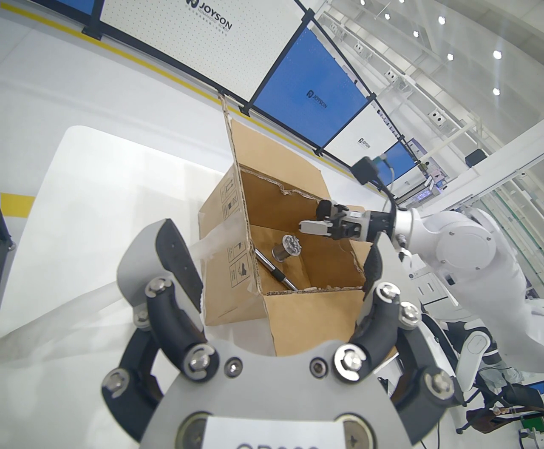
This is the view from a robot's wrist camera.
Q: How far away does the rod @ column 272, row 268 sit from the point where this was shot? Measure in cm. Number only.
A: 47.0
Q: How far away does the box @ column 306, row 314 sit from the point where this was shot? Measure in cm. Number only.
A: 27.0
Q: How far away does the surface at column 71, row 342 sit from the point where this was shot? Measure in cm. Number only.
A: 22.6
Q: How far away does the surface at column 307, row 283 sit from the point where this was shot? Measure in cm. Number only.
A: 54.6
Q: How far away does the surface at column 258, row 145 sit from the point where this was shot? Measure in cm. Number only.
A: 42.2
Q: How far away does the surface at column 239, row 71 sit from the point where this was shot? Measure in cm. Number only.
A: 202.2
